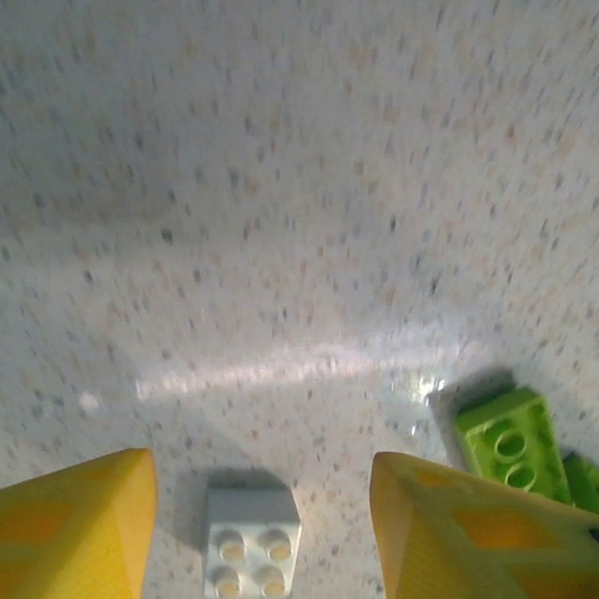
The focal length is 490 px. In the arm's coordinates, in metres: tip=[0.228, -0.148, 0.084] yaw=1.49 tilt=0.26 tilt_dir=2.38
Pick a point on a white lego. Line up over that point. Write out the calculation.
White lego: at (251, 523)
Spot straight below the gripper: (227, 342)
Gap right in the picture ≈ 0.005 m
Gap up in the picture ≈ -0.061 m
Picture right, in the arm's axes = (cos(yaw), sin(yaw)) = (cos(1.49), sin(1.49)) = (0.081, 0.997)
Picture up, in the arm's axes = (-sin(yaw), cos(yaw)) = (-0.997, 0.081)
Move = gap right × picture right + gap up × picture up = 0.005 × (0.081, 0.997) + (-0.061) × (-0.997, 0.081) = (0.061, 0.000) m
New position = tip + move = (0.228, -0.148) + (0.061, 0.000) = (0.289, -0.148) m
Distance to move = √(0.061² + 0.000²) = 0.061 m
Lined up before moving (within 0.02 m)? 0.061 ≥ 0.02, so no
